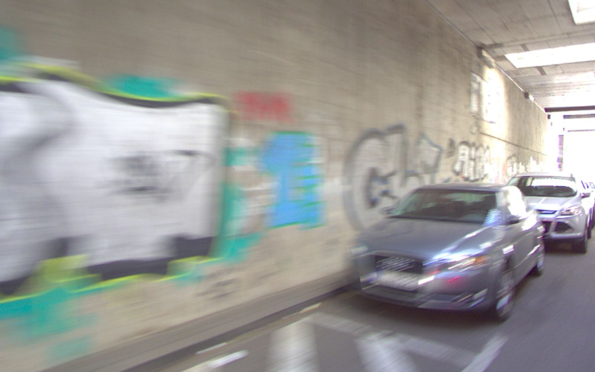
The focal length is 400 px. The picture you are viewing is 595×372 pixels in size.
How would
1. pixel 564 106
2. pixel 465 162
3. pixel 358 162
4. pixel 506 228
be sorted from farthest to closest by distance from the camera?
pixel 564 106, pixel 465 162, pixel 358 162, pixel 506 228

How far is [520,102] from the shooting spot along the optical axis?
16411 millimetres

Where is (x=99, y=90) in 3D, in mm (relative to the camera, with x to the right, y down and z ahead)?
(-1585, -737, 3159)

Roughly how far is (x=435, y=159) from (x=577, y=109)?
19395 mm

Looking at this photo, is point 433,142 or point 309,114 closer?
point 309,114

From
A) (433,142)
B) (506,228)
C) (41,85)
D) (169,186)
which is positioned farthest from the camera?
(433,142)

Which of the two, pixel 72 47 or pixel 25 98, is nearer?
pixel 25 98

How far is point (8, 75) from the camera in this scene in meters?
2.69

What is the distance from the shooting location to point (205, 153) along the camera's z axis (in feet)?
13.2

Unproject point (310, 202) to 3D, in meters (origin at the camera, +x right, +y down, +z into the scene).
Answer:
(0.18, 0.21, 5.45)

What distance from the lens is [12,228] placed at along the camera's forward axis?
8.90ft

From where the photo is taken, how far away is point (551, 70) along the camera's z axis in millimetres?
14440

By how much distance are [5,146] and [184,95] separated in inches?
60.8

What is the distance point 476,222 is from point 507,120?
449 inches

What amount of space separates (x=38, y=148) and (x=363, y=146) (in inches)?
188

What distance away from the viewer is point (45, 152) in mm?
2890

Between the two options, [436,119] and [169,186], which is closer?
[169,186]

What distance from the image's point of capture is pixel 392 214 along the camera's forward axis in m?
5.62

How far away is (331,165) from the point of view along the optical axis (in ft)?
19.1

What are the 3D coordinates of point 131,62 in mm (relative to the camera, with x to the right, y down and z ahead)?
(-1423, -1016, 3366)

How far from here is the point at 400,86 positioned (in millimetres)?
7550

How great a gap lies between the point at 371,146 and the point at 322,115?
1.48m

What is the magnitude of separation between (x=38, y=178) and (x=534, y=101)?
2117cm
